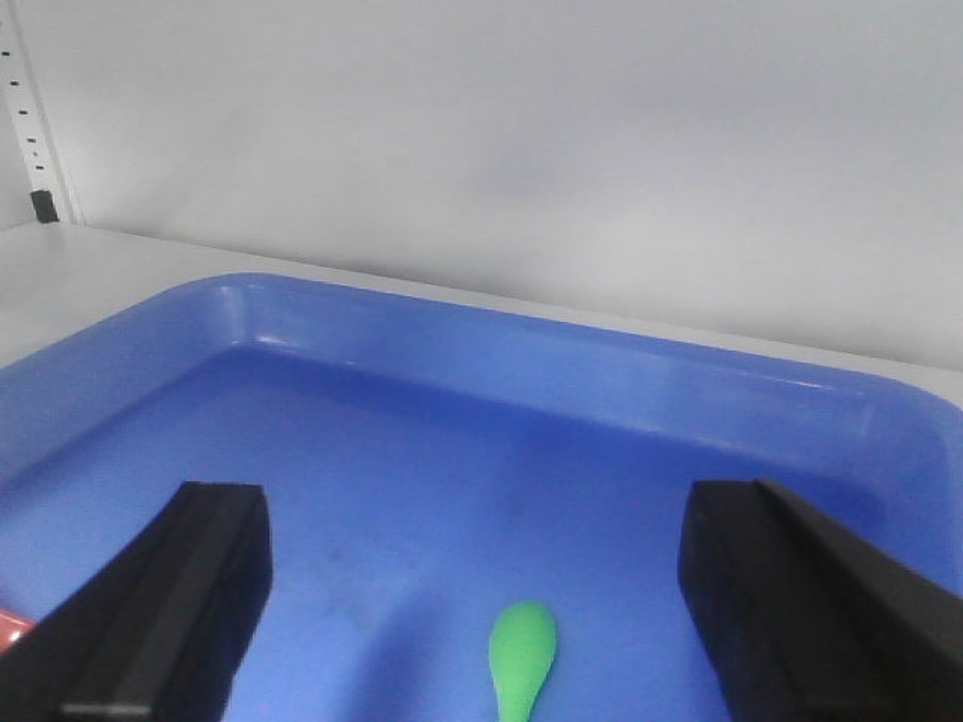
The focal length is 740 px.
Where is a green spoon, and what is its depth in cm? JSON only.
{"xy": [522, 643], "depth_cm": 19.2}
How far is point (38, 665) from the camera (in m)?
0.072
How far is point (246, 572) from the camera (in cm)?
10.0
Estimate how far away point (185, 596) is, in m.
0.086
